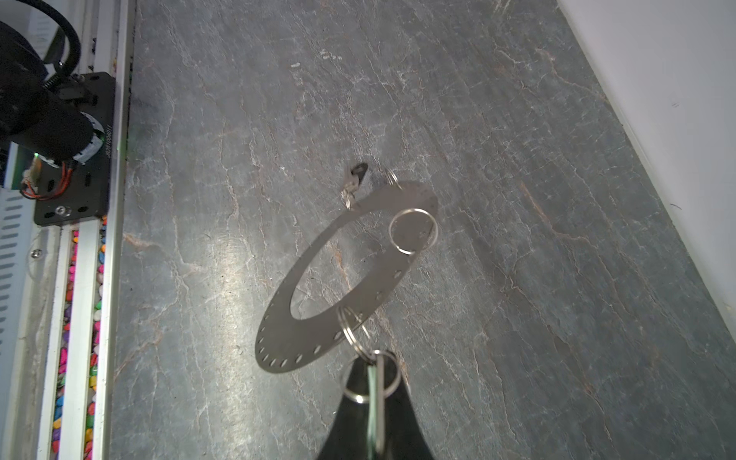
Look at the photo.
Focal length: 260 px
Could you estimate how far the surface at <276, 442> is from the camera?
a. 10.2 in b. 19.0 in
a

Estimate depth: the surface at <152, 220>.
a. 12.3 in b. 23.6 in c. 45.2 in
a

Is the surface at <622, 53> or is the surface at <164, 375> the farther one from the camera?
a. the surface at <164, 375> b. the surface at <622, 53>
b

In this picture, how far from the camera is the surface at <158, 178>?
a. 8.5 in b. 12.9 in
b

